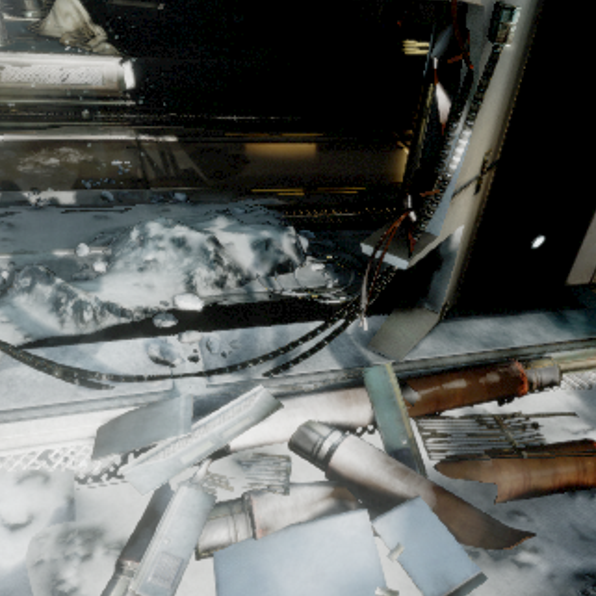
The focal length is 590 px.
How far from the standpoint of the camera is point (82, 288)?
405 cm

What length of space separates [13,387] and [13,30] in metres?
8.12

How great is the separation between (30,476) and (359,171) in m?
5.64

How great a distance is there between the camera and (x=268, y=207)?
6584mm

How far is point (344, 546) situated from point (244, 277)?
2299 millimetres

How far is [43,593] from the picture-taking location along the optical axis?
107 inches

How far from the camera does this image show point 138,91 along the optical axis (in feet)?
30.1

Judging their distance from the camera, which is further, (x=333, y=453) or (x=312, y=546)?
(x=333, y=453)

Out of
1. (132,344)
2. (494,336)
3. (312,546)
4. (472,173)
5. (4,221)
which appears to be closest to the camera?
(312,546)

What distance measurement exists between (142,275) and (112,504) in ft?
5.61

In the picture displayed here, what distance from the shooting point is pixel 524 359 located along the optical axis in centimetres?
404

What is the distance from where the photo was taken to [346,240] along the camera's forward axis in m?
5.22

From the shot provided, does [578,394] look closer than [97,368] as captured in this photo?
No

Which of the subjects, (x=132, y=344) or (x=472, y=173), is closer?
(x=472, y=173)

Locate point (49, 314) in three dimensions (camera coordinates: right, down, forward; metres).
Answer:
(-1.56, 0.14, 3.90)

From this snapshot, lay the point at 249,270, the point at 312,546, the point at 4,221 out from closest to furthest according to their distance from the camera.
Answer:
the point at 312,546
the point at 249,270
the point at 4,221

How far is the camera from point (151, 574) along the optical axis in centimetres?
260

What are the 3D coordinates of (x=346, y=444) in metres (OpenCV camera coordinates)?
(0.28, 0.84, 3.24)

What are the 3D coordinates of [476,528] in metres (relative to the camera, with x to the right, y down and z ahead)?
(0.91, 1.18, 2.83)

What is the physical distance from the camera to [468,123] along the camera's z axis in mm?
2972

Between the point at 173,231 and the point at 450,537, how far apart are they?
291 centimetres

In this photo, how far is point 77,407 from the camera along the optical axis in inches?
131

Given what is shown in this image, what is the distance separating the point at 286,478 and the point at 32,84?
7.74 metres
